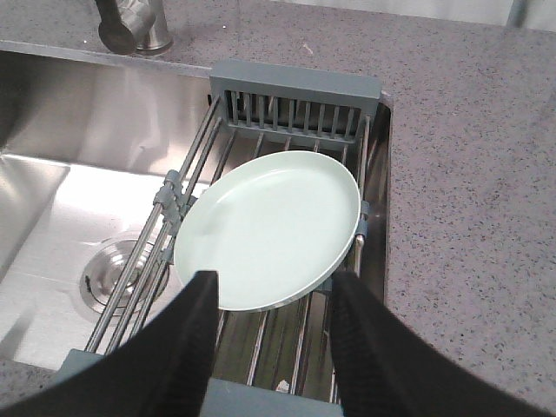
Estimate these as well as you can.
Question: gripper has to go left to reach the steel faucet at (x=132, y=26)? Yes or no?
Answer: Yes.

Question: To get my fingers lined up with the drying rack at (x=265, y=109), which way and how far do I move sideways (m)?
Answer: 0.010 m left.

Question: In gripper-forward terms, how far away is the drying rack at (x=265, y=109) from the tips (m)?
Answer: 0.379 m.

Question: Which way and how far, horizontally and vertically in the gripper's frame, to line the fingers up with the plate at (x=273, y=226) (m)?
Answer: 0.002 m left / 0.096 m down.

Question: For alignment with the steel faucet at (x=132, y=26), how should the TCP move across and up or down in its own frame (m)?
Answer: 0.141 m left / 0.070 m up.

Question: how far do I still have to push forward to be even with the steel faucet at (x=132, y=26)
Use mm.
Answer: 360 mm.

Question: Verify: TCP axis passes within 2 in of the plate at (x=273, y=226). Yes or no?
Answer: No.

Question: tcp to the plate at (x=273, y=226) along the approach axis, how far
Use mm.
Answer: 245 mm.

